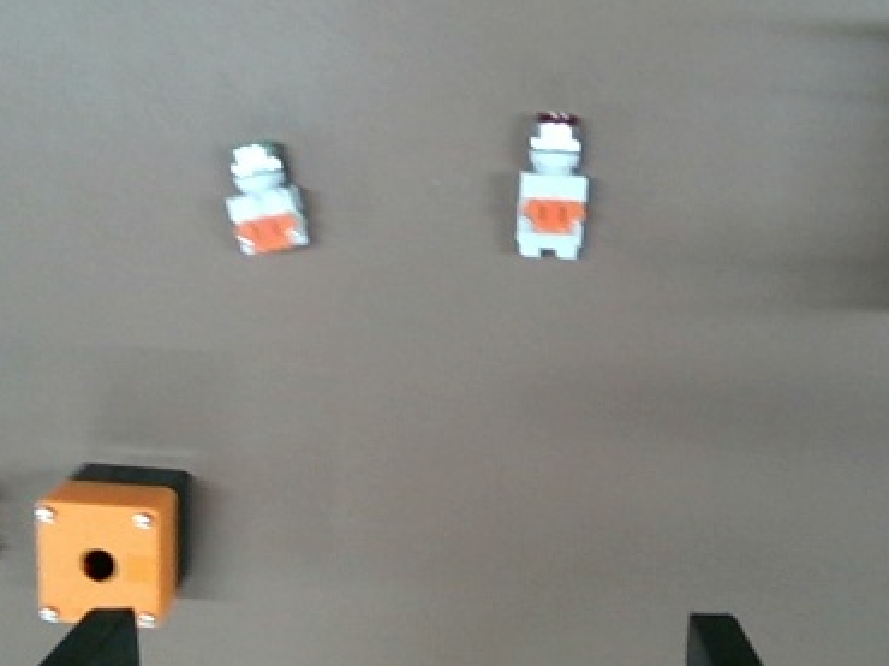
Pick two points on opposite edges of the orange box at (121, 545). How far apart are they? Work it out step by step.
Physical size ≈ 8.3 cm
Edge pixels: (37, 541), (181, 548)
Size in pixels = sqrt((181 - 37)^2 + (548 - 541)^2) = 144 px
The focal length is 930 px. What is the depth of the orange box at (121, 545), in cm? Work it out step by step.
Depth = focal length * physical size / size in pixels = 930 * 8.3 / 144 = 53.6 cm
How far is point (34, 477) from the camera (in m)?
0.606
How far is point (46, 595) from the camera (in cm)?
56.1
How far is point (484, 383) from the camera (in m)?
0.592
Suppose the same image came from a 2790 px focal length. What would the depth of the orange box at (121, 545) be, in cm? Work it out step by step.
Depth = focal length * physical size / size in pixels = 2790 * 8.3 / 144 = 160.8 cm
